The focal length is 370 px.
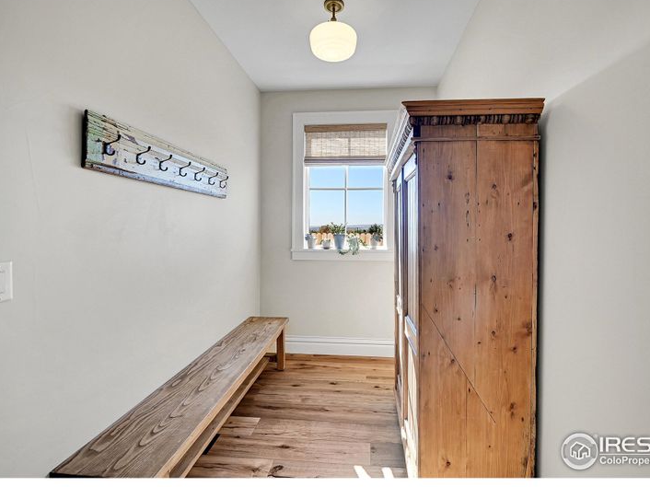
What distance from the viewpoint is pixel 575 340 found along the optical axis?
3.78 ft

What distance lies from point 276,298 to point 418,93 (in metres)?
2.41

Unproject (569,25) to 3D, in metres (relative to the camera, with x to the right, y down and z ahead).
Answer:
(0.82, -0.73, 1.18)

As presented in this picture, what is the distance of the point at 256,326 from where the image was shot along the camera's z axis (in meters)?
3.06

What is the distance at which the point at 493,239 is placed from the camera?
52.7 inches

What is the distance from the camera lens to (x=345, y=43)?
197 cm

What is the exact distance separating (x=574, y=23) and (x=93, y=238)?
187 cm

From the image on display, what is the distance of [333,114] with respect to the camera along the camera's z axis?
350 centimetres

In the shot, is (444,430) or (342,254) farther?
(342,254)

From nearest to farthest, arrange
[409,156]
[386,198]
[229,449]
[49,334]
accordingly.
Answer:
[49,334], [409,156], [229,449], [386,198]

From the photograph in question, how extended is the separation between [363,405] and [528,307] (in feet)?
5.25

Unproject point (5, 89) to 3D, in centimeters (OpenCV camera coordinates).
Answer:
(-93, -45, 108)

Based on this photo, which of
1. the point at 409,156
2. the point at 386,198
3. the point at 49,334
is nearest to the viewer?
the point at 49,334

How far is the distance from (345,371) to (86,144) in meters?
2.58

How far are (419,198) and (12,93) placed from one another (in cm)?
134

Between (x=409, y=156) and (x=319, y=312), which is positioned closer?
(x=409, y=156)

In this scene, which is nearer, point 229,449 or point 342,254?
point 229,449

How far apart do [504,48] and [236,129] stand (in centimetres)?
201

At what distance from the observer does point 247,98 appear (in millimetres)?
3215

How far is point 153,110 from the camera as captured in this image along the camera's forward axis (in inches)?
72.2

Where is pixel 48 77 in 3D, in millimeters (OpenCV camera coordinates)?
(-919, -552, 1228)

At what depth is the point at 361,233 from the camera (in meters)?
3.56

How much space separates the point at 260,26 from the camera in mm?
2420
